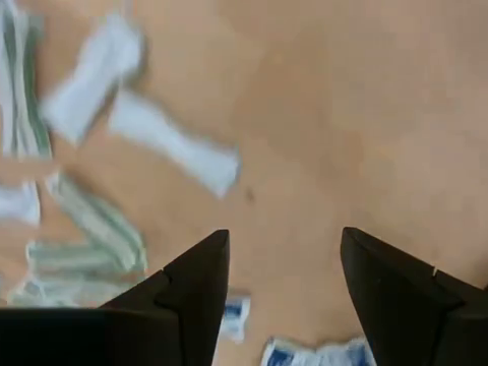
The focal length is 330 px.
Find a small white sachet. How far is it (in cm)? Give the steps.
Pixel: (139, 122)
Edge pixels: (114, 105), (236, 179)
Apparent size = √((236 - 114)² + (179 - 105)²) = 143 px
True size ≈ 9.1 cm
Depth = focal length × true size / apparent size = 330 × 9.1 / 143 = 21.0 cm
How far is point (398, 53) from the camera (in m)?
0.191
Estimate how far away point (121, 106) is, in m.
0.206
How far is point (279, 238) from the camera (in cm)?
24.1
